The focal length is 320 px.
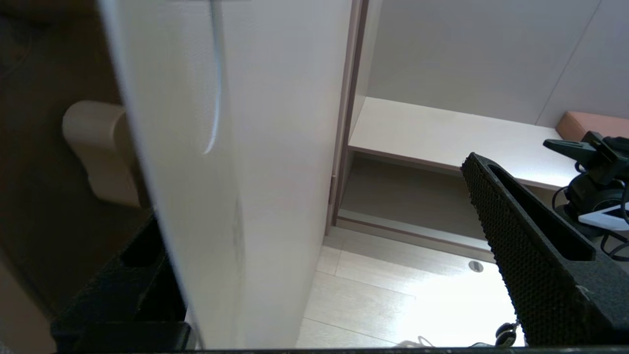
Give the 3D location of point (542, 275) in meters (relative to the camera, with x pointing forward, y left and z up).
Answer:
(0.077, -0.055, -0.023)

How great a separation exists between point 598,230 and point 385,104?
3.354ft

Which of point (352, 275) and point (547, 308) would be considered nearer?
point (547, 308)

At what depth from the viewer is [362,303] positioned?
1107mm

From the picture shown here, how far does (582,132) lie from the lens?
1.239 meters

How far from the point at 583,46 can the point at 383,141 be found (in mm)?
851

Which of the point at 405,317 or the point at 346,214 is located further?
the point at 346,214

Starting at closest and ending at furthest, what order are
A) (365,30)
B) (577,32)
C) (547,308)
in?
(547,308) < (365,30) < (577,32)

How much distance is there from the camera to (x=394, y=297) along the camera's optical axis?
1136mm

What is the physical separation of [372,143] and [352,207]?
1.065ft

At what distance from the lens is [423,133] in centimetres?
128.5

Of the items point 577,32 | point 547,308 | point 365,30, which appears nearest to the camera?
point 547,308

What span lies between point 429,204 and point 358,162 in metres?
0.393

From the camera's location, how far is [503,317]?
1.119 m

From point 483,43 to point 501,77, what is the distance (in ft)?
0.552

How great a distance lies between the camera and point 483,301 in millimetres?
1160

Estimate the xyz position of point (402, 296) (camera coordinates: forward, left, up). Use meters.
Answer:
(1.143, -0.311, -0.417)

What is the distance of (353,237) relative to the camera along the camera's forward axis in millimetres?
1324

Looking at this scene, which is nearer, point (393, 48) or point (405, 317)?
point (405, 317)

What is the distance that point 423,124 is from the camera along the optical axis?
134.6 cm

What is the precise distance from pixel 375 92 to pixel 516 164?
0.676 metres

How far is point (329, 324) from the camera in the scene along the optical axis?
3.400 ft

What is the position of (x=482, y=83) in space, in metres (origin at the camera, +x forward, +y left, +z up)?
(1.377, -0.719, 0.416)
